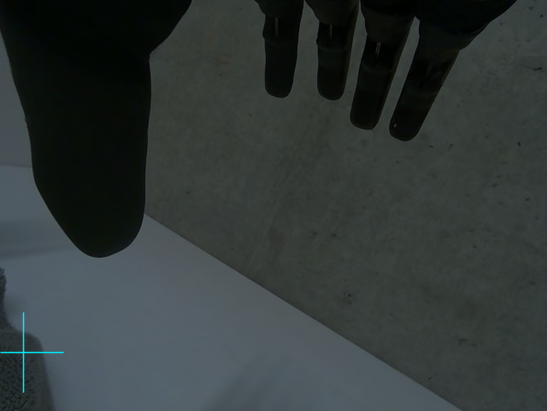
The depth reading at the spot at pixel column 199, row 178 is 30.4 inches.
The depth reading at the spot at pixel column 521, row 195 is 21.5 inches.
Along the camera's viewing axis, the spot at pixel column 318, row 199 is 26.4 inches out.
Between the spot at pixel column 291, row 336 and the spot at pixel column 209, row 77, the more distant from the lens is the spot at pixel column 209, row 77.
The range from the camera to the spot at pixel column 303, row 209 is 26.8 inches.
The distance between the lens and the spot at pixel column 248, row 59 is 28.7 inches.
